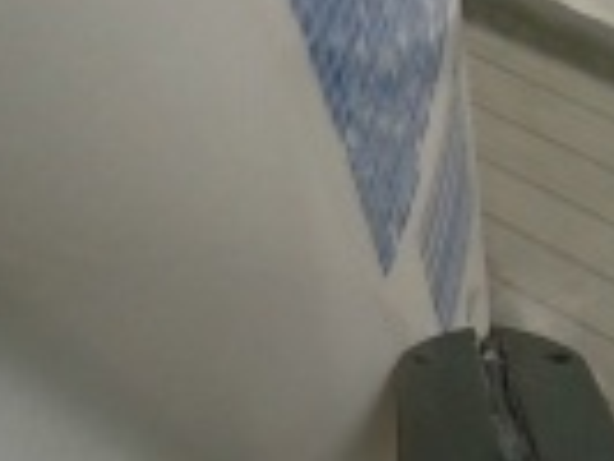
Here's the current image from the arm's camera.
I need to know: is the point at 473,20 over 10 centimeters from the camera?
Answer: yes
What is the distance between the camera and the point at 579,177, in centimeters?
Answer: 18.6 centimeters
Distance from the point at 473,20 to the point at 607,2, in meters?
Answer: 0.027 meters
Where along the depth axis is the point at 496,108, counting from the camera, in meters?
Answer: 0.196 meters
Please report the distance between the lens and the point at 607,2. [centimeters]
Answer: 19.8 centimeters
